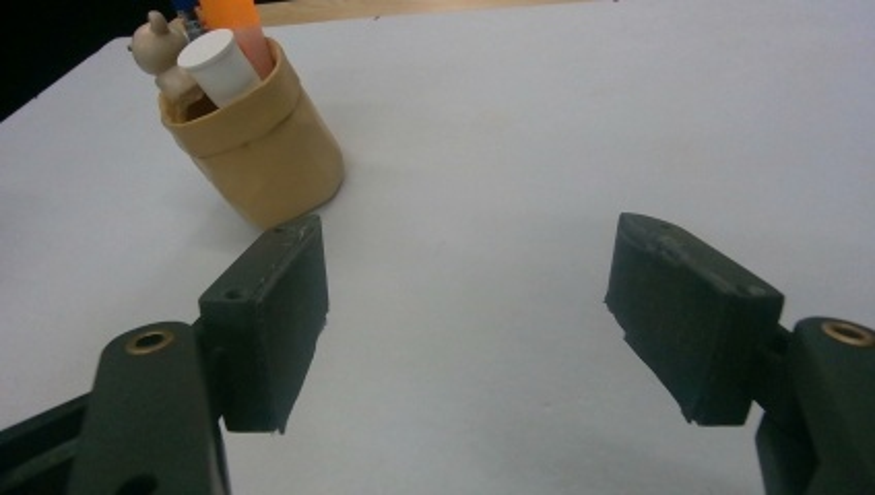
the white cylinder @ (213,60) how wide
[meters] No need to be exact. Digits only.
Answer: 0.02
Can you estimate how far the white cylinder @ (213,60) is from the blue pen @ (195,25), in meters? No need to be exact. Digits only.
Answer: 0.05
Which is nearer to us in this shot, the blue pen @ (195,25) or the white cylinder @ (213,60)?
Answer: white cylinder
